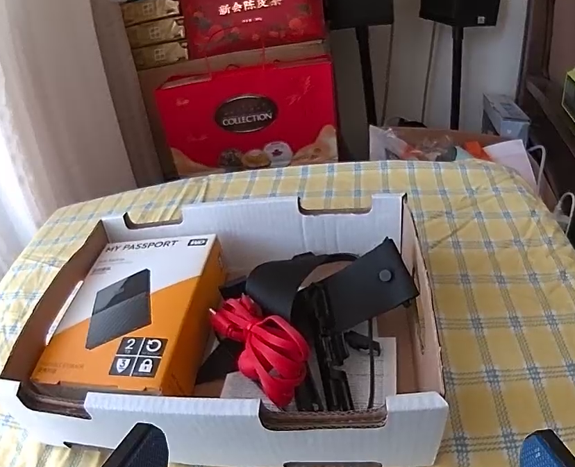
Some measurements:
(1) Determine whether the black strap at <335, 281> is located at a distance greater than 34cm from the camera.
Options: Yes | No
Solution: No
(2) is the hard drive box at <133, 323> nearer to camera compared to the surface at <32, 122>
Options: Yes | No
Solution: Yes
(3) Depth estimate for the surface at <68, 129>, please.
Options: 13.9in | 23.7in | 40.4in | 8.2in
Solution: 23.7in
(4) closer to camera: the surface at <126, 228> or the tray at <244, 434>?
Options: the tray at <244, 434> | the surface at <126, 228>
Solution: the tray at <244, 434>
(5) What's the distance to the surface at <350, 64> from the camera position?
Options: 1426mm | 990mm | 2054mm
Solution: 990mm
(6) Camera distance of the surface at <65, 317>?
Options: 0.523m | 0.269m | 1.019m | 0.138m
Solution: 0.269m
